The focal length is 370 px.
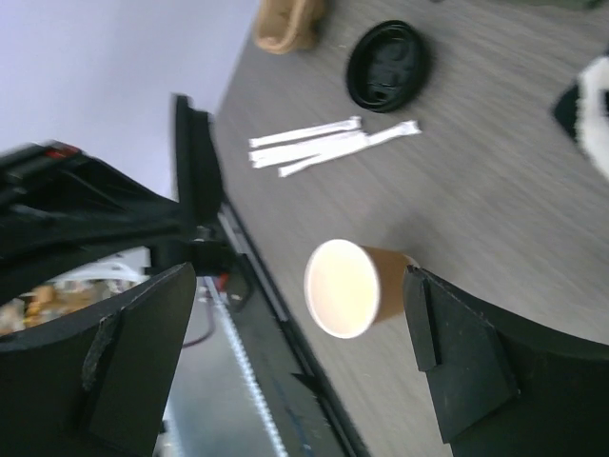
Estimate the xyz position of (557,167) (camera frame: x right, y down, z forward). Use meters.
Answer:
(0.196, -0.048, 0.288)

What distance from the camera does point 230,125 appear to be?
2.240ft

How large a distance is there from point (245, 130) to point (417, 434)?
0.512m

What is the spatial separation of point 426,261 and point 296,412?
0.293 metres

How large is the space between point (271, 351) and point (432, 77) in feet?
1.393

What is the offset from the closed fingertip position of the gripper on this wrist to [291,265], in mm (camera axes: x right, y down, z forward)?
(-18, 35, 383)

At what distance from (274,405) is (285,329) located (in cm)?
11.3

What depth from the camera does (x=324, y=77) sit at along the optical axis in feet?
1.619

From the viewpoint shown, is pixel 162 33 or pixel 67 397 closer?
pixel 67 397

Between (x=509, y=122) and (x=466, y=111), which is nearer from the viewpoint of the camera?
(x=509, y=122)

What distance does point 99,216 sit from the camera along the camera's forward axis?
222mm

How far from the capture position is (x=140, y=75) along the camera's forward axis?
2.225 ft

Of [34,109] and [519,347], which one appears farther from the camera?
[34,109]

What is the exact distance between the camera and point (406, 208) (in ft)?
1.283

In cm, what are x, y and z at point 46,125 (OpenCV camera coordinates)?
(-46.7, -18.5, 66.3)

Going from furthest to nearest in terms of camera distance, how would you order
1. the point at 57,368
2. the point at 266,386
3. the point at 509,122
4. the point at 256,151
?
the point at 256,151 → the point at 266,386 → the point at 509,122 → the point at 57,368

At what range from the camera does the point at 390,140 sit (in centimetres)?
41.0

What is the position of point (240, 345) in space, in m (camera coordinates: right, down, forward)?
(-0.110, 0.196, 0.625)

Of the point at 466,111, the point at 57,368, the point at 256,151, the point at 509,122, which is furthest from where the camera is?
the point at 256,151

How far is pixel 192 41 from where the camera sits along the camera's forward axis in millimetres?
678

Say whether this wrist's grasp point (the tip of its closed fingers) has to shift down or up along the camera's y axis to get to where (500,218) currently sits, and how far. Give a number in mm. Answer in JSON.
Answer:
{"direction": "up", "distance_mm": 26}

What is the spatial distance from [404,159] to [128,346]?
353 mm

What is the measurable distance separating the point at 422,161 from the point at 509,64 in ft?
0.365

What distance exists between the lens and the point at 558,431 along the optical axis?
0.063 meters

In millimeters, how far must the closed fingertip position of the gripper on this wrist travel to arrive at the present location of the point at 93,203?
162

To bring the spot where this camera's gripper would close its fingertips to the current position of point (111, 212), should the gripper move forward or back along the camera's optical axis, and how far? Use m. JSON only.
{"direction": "forward", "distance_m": 0.080}

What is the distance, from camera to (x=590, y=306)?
0.269m
